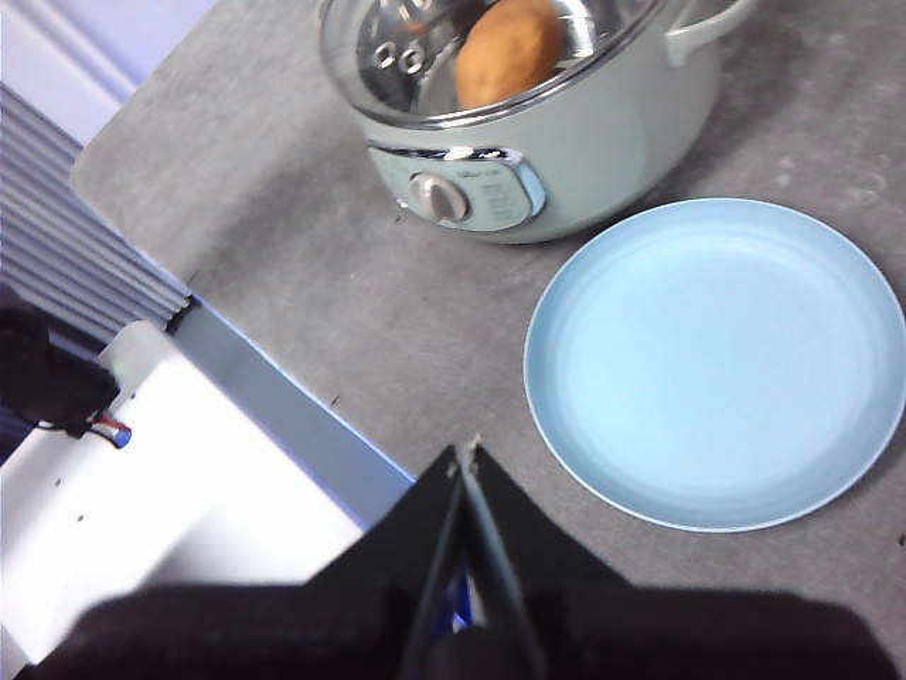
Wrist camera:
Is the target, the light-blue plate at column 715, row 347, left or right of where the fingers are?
right
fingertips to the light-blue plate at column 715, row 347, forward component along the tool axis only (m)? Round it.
0.23 m
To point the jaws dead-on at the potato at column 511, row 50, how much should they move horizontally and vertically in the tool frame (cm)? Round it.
right 3 cm, then up 10 cm
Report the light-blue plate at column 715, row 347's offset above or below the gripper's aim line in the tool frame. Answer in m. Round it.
down 0.07 m
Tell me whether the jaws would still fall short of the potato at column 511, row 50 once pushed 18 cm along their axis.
yep
